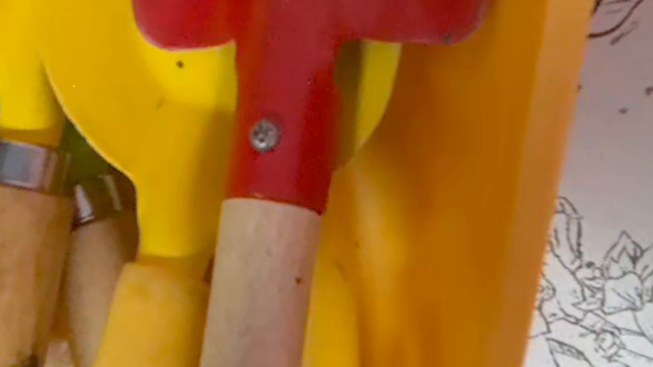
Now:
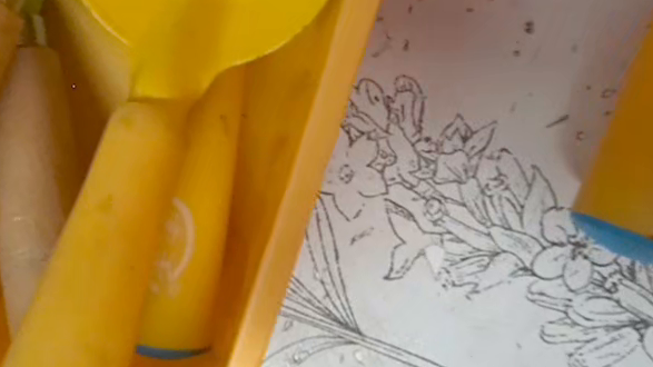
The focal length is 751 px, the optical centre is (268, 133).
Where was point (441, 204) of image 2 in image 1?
[614, 336]
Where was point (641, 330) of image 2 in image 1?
out of view
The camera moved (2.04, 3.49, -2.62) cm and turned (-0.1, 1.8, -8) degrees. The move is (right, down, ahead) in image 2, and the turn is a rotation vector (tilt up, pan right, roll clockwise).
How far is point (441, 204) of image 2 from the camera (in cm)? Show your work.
In image 1: (614, 336)
Lens distortion: small, but non-square pixels can throw off triangulation
Depth ≈ 19.8 cm
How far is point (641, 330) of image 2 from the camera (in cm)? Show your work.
In image 1: out of view, so can't triangulate
Depth ≈ 19.5 cm
